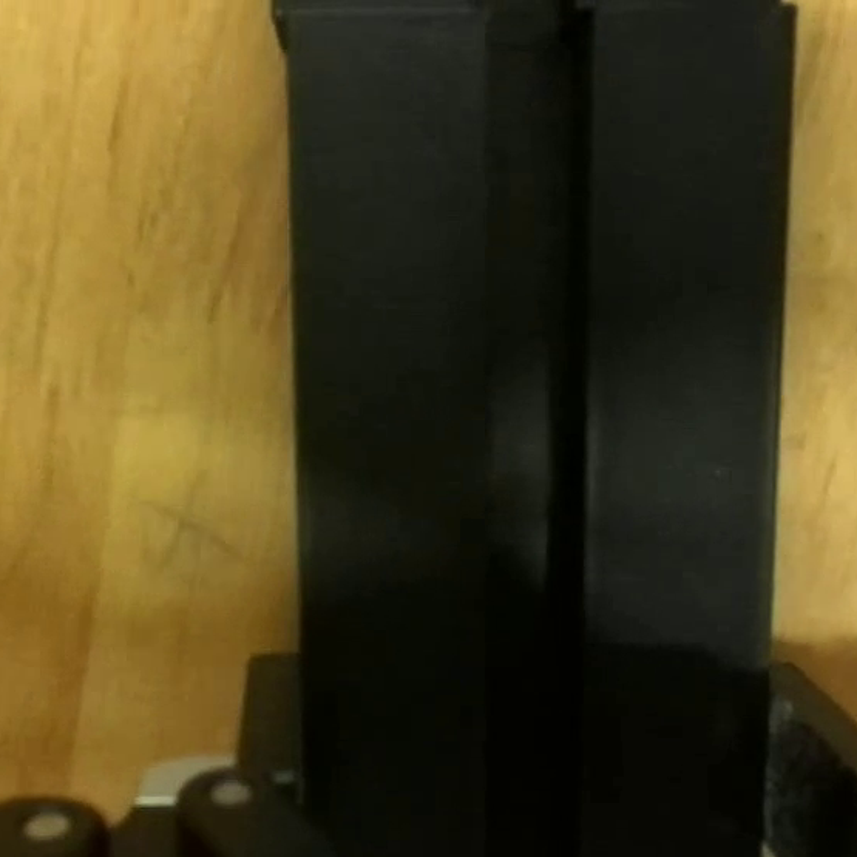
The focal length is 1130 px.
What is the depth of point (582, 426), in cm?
14.2
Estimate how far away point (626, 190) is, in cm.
13.6
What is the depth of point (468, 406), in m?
0.14
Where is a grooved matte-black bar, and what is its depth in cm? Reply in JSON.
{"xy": [692, 59], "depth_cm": 13.3}
